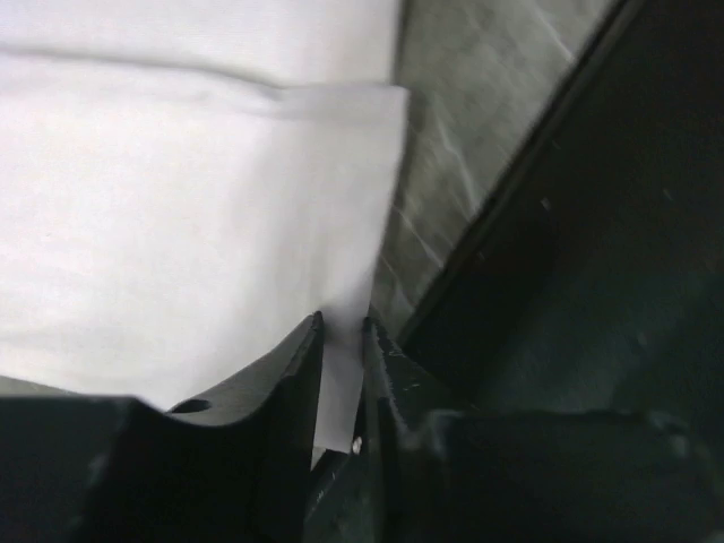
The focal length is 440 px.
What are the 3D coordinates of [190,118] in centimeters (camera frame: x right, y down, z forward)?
(-5.7, -5.3, 14.9)

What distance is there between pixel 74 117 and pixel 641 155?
190 mm

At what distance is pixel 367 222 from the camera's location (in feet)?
0.478

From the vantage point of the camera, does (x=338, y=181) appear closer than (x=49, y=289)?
Yes

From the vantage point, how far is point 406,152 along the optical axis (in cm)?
14.4

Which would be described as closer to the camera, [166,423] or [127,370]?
[166,423]

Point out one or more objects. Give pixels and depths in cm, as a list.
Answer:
- black base rail [543, 226]: 14.2 cm
- white fabric [204, 204]: 15.2 cm

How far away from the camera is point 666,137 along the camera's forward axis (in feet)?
0.439

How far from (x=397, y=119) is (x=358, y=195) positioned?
0.089 ft

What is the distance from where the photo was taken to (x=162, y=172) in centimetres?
15.3

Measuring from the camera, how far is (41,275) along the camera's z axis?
165mm

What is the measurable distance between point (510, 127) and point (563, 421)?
12.6 cm

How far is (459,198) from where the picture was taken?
0.475 feet

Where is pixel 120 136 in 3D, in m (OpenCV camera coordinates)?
(-0.084, -0.048, 0.153)

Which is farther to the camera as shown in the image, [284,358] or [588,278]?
[588,278]

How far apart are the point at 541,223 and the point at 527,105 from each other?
1.47 inches

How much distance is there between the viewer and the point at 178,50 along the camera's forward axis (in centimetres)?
14.7

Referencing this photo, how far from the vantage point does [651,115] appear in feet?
0.438
